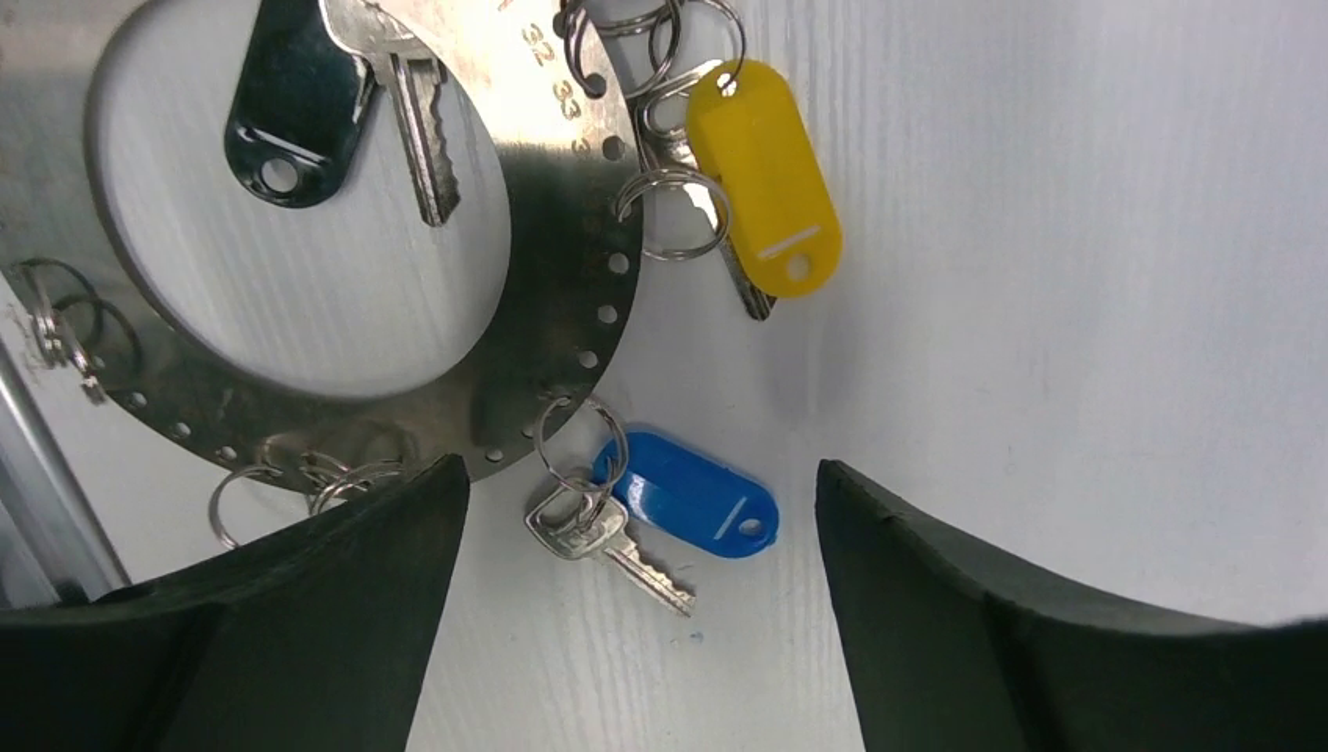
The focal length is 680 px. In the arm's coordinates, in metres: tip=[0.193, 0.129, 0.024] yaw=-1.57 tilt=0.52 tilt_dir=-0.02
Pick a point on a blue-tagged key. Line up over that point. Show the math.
Blue-tagged key: at (685, 494)
Spot straight below the gripper: (638, 435)
Gap right in the picture ≈ 0.011 m
Gap up in the picture ≈ -0.016 m
Picture right, in the arm's axes = (cos(yaw), sin(yaw)) = (cos(-1.57), sin(-1.57)) = (0.001, -1.000)
Picture up, in the arm's axes = (-sin(yaw), cos(yaw)) = (1.000, 0.001)
Move = gap right * picture right + gap up * picture up = 0.011 * (0.001, -1.000) + (-0.016) * (1.000, 0.001) = (-0.016, -0.011) m
Target = tip + move = (0.193, 0.129) + (-0.016, -0.011) = (0.177, 0.118) m
Distance to move = sqrt((-0.016)^2 + (-0.011)^2) = 0.019 m
Lined up before moving (within 0.02 m)? 0.019 < 0.02, so yes
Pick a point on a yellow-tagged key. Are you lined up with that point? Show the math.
Yellow-tagged key: at (749, 140)
Spot straight below the gripper: (638, 435)
Gap right in the picture ≈ 0.023 m
Gap up in the picture ≈ 0.066 m
Picture right, in the arm's axes = (cos(yaw), sin(yaw)) = (cos(-1.57), sin(-1.57)) = (0.001, -1.000)
Picture up, in the arm's axes = (-sin(yaw), cos(yaw)) = (1.000, 0.001)
Move = gap right * picture right + gap up * picture up = 0.023 * (0.001, -1.000) + 0.066 * (1.000, 0.001) = (0.066, -0.023) m
Target = tip + move = (0.193, 0.129) + (0.066, -0.023) = (0.259, 0.106) m
Distance to move = sqrt(0.066^2 + (-0.023)^2) = 0.070 m
Lined up (within 0.02 m)? 0.070 >= 0.02, so no
